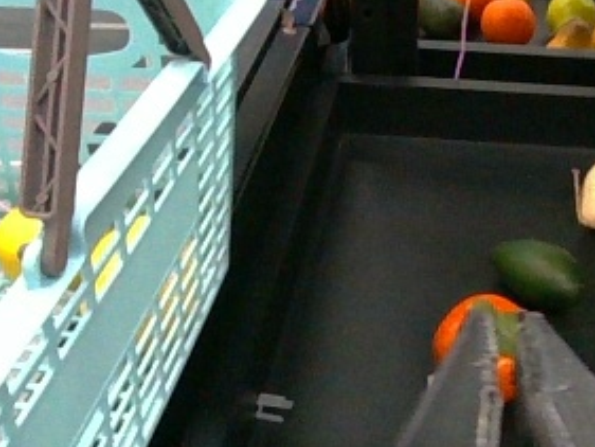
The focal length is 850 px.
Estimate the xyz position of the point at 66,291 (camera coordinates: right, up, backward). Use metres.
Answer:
(-0.075, -0.022, -0.294)

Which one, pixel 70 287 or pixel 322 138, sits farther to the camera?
pixel 322 138

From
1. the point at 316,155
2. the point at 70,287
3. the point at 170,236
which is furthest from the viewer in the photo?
the point at 316,155

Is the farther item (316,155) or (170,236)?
(316,155)

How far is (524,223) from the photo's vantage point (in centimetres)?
86.2

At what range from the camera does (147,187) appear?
38.2cm

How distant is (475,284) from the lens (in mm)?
791

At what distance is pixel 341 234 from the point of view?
2.846 feet

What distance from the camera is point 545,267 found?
0.737 meters

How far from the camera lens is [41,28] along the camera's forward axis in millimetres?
275

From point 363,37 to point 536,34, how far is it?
1.245 feet

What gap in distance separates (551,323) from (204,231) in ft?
1.275

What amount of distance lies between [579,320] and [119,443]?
0.468m

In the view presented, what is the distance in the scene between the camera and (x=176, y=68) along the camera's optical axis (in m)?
0.374

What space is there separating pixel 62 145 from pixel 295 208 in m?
0.532

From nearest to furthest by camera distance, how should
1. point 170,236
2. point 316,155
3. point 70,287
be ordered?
1. point 70,287
2. point 170,236
3. point 316,155

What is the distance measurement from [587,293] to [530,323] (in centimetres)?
71.8

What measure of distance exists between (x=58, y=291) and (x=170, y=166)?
5.49 inches

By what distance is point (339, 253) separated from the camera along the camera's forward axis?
842 millimetres

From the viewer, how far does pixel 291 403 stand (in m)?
0.685

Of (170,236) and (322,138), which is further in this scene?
(322,138)

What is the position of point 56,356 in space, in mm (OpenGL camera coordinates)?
(-85, -47, -324)

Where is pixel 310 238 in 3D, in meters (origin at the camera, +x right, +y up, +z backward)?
(0.014, -0.014, -0.850)
